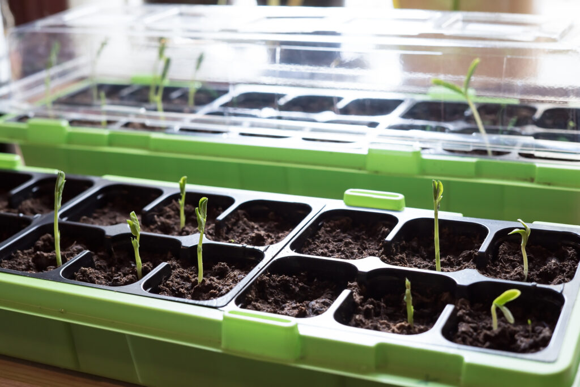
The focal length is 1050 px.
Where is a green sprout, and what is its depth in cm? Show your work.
Location: (468, 98)
Edge pixels: (469, 66), (491, 154)
Span in pixels = √((491 − 469)² + (154 − 66)²) = 91 px
Physical span ≈ 5.3 cm
Distance from the camera = focal length × physical span ÷ span in pixels = 1050 × 5.3 ÷ 91 = 61.2 cm
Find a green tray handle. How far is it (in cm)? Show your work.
Location: (374, 199)
Edge pixels: (344, 196), (404, 202)
Span in pixels = √((404 − 344)² + (202 − 196)²) = 60 px
Physical span ≈ 3.2 cm
Distance from the camera = focal length × physical span ÷ span in pixels = 1050 × 3.2 ÷ 60 = 56.0 cm
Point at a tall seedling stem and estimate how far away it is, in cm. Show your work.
Location: (56, 208)
Edge pixels: (56, 266), (59, 171)
Span in pixels = √((59 − 56)² + (266 − 171)²) = 95 px
Physical span ≈ 4.8 cm
Distance from the camera = focal length × physical span ÷ span in pixels = 1050 × 4.8 ÷ 95 = 53.1 cm
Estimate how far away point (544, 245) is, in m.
0.516
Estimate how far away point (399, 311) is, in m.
0.481
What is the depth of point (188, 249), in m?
0.527
